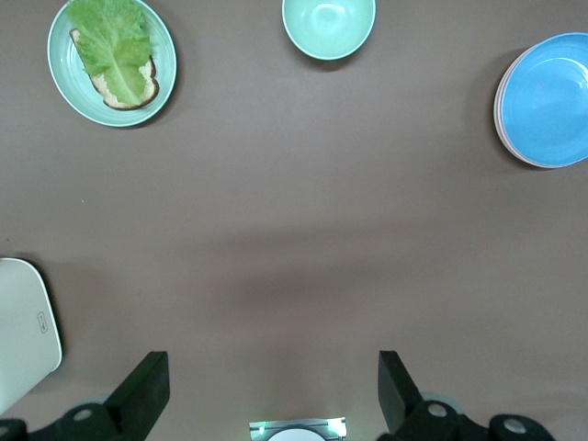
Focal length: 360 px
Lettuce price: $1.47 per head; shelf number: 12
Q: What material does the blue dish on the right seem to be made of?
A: glossy plastic or ceramic
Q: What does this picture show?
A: A grey-brown surface seen from above, with lettuce on bread on a mint green plate, an empty mint bowl, a stack topped by a blue dish, a white rounded object and black gripper parts along the bottom edge.
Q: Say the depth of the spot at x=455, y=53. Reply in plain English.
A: Roughly 56.8 cm.
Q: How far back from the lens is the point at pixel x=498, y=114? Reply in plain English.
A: That's 56.6 cm.
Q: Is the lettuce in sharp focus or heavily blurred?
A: in fairly sharp focus
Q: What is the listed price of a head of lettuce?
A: $1.47
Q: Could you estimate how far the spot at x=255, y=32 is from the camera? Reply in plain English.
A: It's roughly 56.4 cm from the lens.
